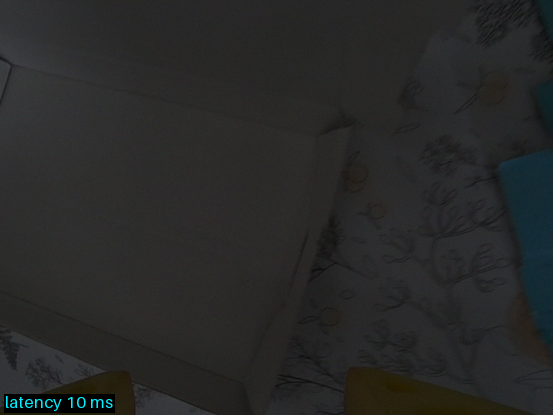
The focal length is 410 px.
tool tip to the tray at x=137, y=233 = 142 millimeters
